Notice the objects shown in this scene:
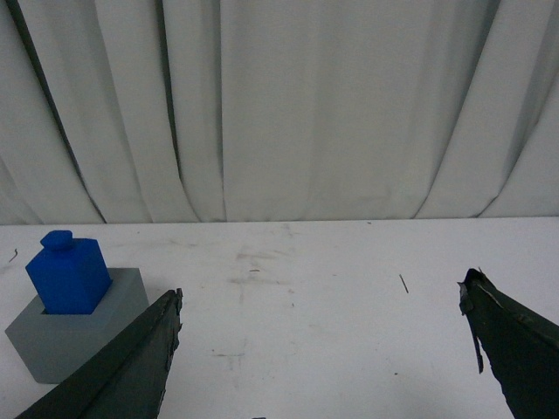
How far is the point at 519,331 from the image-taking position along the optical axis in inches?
3.09

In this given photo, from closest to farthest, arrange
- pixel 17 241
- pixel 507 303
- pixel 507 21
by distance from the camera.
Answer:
pixel 507 303
pixel 507 21
pixel 17 241

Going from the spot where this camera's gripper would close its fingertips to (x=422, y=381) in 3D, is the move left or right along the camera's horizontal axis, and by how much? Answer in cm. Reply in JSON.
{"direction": "right", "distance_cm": 14.0}

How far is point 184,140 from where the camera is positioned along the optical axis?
508 mm

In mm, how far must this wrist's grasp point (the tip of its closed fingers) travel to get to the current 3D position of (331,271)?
421

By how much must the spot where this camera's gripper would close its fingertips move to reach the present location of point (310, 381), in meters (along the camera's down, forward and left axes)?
(0.151, 0.258, -0.024)

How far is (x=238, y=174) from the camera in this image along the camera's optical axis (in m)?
0.547

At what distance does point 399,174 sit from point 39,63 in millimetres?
541

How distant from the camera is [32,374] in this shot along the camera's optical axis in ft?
1.133

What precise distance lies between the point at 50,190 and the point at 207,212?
0.255 m

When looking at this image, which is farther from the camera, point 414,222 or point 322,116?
point 414,222

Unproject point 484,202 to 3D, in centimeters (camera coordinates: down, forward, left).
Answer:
(-2.0, 60.3, -35.7)

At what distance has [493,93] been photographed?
1.573 feet

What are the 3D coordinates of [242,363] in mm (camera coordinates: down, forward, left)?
(163, 376, 41)

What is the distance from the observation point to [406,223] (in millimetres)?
617

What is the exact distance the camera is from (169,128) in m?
0.494

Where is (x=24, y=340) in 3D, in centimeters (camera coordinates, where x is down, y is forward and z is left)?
(11.9, 32.1, 23.7)

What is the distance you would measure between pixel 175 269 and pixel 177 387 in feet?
0.639

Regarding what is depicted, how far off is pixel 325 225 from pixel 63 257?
41.1 cm

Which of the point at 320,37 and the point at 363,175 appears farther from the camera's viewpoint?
the point at 363,175

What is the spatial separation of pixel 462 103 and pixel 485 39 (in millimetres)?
84

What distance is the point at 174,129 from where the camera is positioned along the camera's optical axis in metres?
0.507

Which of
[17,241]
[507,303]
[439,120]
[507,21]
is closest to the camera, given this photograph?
[507,303]

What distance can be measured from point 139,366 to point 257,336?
0.349 m

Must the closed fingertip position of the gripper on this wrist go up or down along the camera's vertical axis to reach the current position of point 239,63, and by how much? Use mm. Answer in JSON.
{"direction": "up", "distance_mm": 216}

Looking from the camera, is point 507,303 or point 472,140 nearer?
point 507,303

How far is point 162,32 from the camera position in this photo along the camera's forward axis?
43.6 cm
